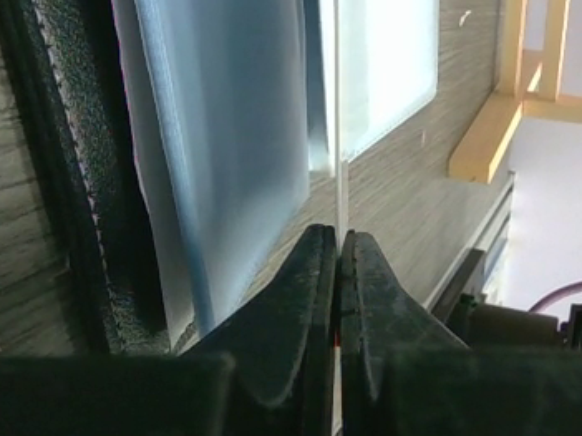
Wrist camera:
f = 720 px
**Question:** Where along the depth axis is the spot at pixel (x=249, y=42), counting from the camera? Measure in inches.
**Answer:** 5.4

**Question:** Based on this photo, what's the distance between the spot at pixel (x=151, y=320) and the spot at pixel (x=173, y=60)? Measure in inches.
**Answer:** 1.9

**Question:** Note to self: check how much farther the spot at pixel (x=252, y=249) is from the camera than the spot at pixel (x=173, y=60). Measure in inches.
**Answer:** 1.4

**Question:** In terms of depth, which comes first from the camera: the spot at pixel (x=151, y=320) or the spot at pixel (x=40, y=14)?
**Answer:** spot at pixel (x=40, y=14)

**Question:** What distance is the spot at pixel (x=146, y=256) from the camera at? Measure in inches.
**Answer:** 5.1

